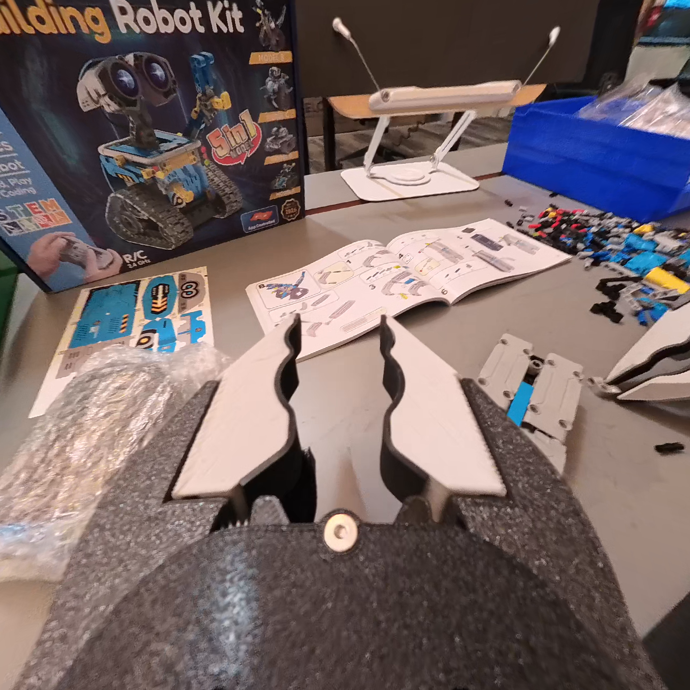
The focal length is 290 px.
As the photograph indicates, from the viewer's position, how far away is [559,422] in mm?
170

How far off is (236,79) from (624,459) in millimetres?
455

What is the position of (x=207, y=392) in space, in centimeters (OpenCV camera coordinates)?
(-4.2, 1.4, 8.7)

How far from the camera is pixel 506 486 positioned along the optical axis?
63mm

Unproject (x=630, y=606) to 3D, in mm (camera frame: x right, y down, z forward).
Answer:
(137, 126, 139)

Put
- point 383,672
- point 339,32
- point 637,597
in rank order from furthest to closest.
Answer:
1. point 339,32
2. point 637,597
3. point 383,672

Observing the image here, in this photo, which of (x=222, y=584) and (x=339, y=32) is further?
(x=339, y=32)

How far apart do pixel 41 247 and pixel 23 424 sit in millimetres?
182

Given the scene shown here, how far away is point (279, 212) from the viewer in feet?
1.342

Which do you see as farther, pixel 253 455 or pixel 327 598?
pixel 253 455

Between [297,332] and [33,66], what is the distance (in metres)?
0.304

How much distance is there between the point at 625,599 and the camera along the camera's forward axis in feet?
0.463

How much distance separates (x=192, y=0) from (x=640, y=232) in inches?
21.23

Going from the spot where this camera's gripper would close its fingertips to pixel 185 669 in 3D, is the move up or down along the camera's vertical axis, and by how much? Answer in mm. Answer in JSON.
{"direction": "down", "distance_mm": 57}

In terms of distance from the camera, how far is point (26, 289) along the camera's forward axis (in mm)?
321

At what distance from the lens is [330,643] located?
0.040m

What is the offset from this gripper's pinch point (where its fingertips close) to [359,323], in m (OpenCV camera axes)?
(0.013, -0.005, 0.115)

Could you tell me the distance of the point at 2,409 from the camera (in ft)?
0.711

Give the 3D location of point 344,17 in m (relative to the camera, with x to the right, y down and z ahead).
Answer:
(-0.001, -0.381, 0.337)

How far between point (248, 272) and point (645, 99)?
0.664 metres

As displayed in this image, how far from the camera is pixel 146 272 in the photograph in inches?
13.46

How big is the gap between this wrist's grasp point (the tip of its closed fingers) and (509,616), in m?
0.125

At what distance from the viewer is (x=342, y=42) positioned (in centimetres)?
34.6

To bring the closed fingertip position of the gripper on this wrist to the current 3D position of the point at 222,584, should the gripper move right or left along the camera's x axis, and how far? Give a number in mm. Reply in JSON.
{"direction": "left", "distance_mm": 19}

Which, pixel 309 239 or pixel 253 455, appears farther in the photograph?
pixel 309 239

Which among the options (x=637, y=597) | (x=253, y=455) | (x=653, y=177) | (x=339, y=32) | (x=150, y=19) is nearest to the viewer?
(x=253, y=455)
